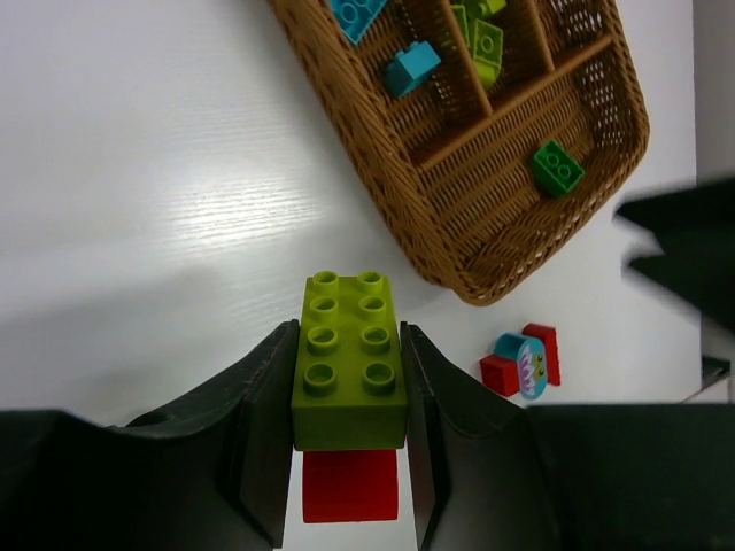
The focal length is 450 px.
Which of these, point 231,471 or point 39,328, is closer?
point 231,471

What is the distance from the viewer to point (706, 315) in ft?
0.595

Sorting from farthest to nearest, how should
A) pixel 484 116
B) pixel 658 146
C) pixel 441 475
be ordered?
pixel 658 146 → pixel 484 116 → pixel 441 475

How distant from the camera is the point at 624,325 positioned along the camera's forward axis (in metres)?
0.559

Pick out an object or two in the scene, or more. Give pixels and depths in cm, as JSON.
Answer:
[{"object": "red brick", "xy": [349, 484], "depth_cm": 14.6}]

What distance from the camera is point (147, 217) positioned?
28.9cm

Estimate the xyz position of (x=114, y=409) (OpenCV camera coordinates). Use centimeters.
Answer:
(-16.6, 8.6, 28.8)

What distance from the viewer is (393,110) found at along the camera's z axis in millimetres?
366

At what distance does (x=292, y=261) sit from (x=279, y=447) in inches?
9.57

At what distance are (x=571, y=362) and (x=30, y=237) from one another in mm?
512

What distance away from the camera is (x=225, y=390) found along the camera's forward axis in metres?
0.089

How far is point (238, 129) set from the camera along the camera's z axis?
313mm

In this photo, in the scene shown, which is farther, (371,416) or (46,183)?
(46,183)

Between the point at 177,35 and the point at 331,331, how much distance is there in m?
0.256

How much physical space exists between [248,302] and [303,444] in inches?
8.50

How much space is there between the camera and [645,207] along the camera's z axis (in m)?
0.245

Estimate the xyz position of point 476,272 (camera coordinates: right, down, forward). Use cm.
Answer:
(9.1, -0.3, 39.4)

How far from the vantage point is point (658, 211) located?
24.4 cm
